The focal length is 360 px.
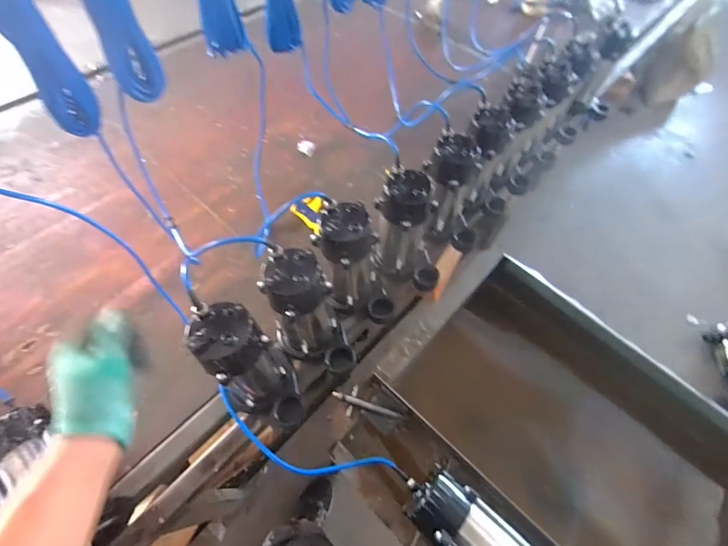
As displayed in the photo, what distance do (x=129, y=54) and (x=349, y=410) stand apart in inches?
25.27

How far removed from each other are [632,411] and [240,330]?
2.740 ft

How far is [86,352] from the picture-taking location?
1.169 feet

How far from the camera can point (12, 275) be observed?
0.741 metres

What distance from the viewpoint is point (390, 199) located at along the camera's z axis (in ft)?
2.098

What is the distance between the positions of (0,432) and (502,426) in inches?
38.79

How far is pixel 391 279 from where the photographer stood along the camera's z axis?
78.9cm

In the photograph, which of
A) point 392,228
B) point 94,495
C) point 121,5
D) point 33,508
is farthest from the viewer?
point 392,228

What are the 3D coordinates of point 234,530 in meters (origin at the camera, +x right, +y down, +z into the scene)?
(-0.408, 0.812, 1.144)

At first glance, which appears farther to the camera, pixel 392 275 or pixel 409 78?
pixel 409 78

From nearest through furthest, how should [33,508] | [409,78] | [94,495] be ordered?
[33,508], [94,495], [409,78]

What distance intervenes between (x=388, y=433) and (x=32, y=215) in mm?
907

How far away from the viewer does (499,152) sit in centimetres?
75.6

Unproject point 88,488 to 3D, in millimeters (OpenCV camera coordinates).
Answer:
(-247, 194, 326)

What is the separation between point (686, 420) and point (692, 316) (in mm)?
1172

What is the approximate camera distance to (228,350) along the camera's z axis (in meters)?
0.470

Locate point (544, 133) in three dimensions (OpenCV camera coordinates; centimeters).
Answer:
(49.8, -38.6, 100.4)

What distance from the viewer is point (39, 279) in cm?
73.8

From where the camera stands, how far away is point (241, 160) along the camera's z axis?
95.0cm

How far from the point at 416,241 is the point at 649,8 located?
1.647 meters

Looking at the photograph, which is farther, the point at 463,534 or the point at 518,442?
the point at 518,442

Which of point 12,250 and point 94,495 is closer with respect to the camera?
point 94,495

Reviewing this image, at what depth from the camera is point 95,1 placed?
1.490 feet
